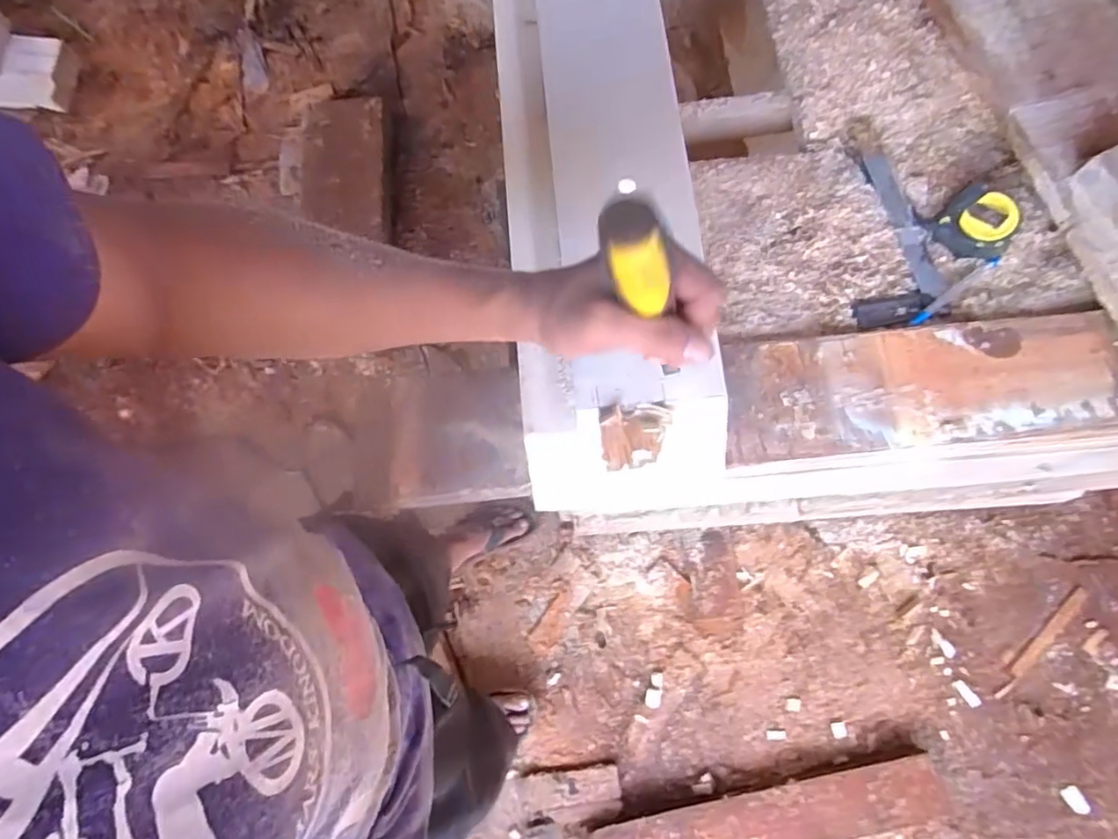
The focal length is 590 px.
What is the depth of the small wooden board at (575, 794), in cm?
115.0
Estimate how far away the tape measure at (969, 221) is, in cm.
60.3
